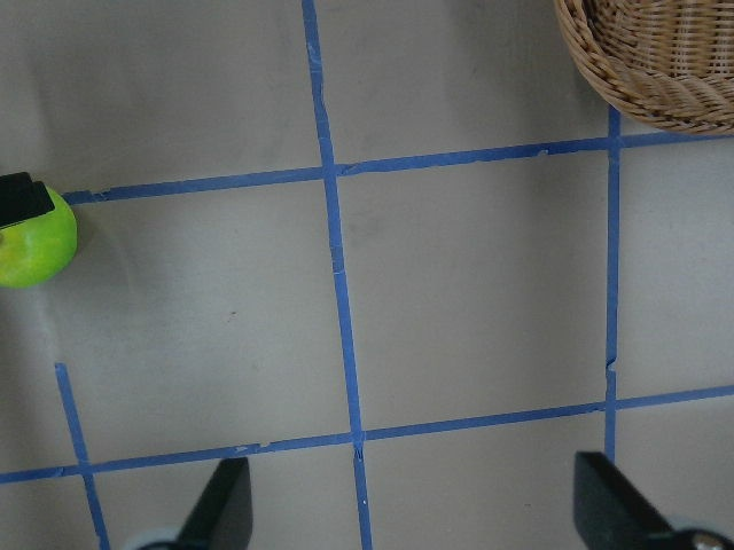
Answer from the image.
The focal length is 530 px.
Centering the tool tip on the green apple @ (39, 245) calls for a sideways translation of 246 millimetres to the left.
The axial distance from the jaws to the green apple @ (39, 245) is 218 millimetres.
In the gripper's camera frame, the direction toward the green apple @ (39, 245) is up.
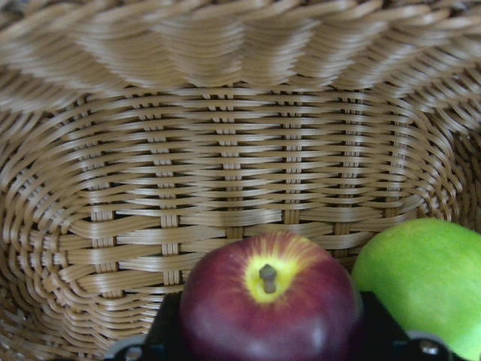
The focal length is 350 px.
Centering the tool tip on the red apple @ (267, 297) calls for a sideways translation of 2 millimetres to the left.
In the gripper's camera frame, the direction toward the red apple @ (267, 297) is up.
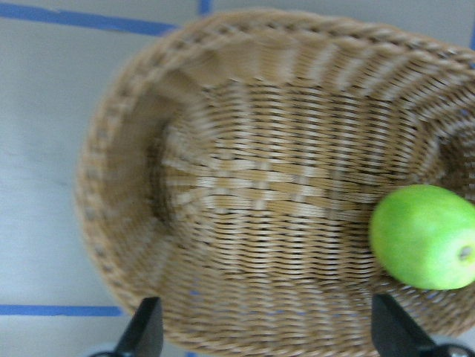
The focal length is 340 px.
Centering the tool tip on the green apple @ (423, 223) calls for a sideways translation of 119 millimetres to the right.
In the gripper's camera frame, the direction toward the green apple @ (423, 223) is up.
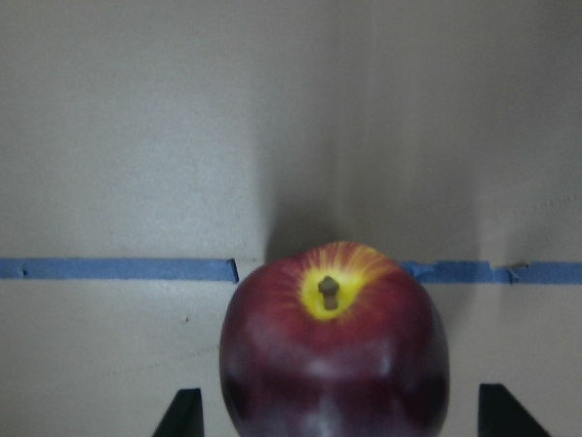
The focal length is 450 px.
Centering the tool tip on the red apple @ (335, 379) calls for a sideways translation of 3 millimetres to the left.
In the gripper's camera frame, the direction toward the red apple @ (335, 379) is up.
